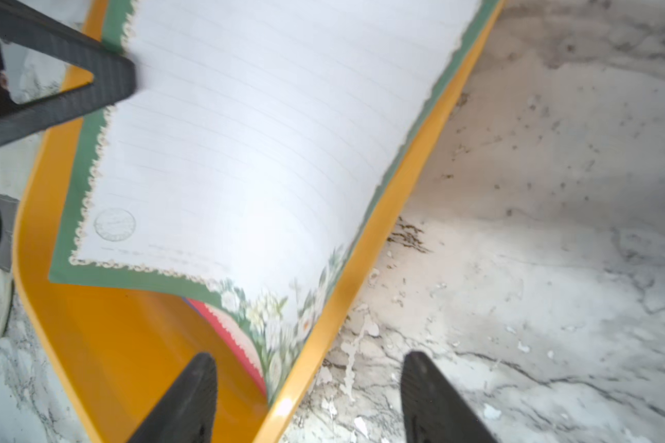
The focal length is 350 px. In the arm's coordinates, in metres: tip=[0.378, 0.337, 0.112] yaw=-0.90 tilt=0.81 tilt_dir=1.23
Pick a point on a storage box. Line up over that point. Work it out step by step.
Storage box: at (123, 353)
Spot straight below the gripper: (397, 316)
Error right in the picture ≈ -0.168 m
Error up in the picture ≈ -0.030 m
Picture right, in the arm's axes = (cos(yaw), sin(yaw)) = (cos(-0.90), sin(-0.90)) = (0.622, -0.783)
Picture up, in the arm's axes = (-sin(yaw), cos(yaw)) = (0.783, 0.622)
Move = error right * picture right + error up * picture up = -0.168 * (0.622, -0.783) + (-0.030) * (0.783, 0.622) = (-0.128, 0.113) m
Goal = tip + move = (0.378, 0.337) + (-0.128, 0.113) = (0.250, 0.450) m
Length of the move = sqrt((-0.128)^2 + 0.113^2) = 0.171 m
Lined up already (within 0.02 m)? 0.171 >= 0.02, so no
